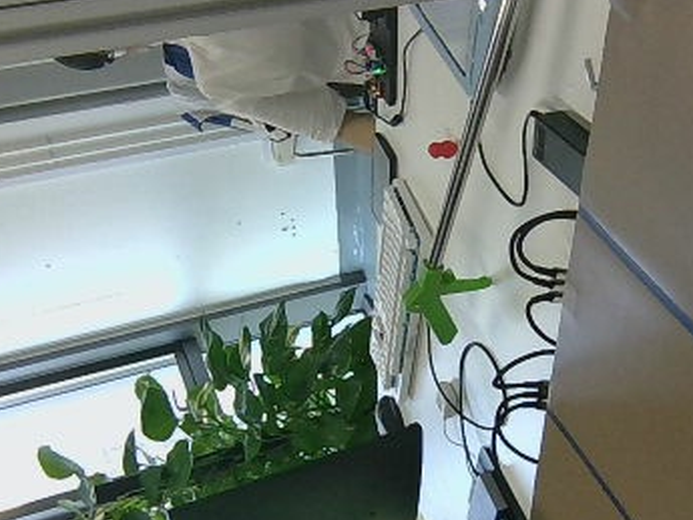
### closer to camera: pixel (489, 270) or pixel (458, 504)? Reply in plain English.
Pixel (489, 270), I think.

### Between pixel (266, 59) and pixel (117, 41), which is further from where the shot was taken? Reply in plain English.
Pixel (266, 59) is further.

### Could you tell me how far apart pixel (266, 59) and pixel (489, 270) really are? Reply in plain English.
Around 0.680 meters, point to point.

